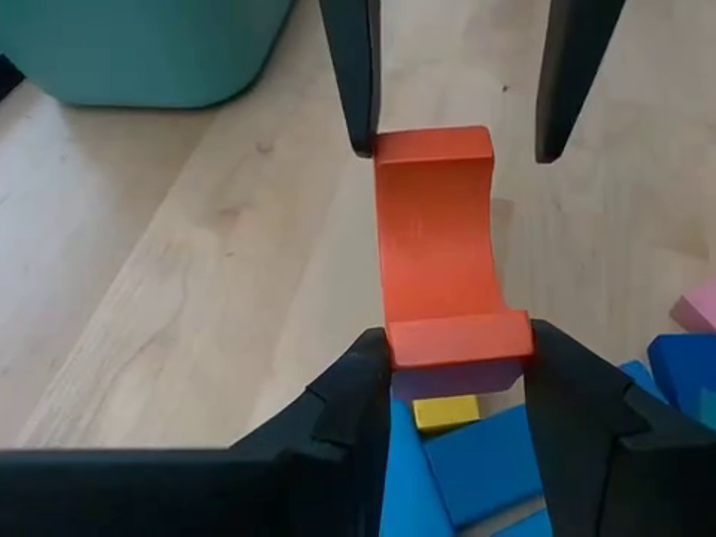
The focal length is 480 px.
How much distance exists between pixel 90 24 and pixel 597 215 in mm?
280

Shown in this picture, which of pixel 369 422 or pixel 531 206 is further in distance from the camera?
pixel 531 206

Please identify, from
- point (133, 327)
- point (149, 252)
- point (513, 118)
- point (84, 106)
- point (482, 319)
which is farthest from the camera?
point (84, 106)

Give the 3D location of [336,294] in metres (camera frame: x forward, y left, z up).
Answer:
(0.229, 0.010, -0.012)

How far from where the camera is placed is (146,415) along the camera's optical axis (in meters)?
0.21

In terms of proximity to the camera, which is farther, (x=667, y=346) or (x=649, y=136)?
(x=649, y=136)

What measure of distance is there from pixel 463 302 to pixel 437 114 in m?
0.21

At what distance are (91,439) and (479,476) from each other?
0.15m

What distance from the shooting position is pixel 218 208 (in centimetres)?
27.0

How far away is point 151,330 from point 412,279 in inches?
6.29

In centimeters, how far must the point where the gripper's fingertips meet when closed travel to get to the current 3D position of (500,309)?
1.7

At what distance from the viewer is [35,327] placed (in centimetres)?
24.0

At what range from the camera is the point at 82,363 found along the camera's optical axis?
0.740ft

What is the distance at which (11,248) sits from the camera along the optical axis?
10.65 inches

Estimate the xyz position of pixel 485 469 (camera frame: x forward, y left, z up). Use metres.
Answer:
(0.164, -0.045, -0.070)

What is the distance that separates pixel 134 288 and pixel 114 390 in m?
0.05

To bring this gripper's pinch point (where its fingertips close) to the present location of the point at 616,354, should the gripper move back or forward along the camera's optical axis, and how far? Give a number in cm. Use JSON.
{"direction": "forward", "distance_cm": 8.5}

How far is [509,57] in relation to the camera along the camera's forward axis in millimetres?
315

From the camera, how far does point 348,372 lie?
82 millimetres

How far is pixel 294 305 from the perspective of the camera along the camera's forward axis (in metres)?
0.23

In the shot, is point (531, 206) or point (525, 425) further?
point (531, 206)

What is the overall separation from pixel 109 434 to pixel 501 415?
15.8 cm

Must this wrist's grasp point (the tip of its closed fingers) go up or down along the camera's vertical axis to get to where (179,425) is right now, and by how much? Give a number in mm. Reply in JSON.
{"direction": "down", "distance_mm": 44}

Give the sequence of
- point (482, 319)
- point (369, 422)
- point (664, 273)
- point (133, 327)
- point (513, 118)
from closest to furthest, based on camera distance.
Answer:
point (369, 422) < point (482, 319) < point (664, 273) < point (133, 327) < point (513, 118)

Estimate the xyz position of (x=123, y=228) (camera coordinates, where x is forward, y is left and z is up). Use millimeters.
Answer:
(269, 125, 21)

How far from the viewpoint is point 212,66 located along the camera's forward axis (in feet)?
0.95

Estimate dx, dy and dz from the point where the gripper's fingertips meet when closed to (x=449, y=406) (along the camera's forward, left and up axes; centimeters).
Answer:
(7.0, -1.5, -3.1)
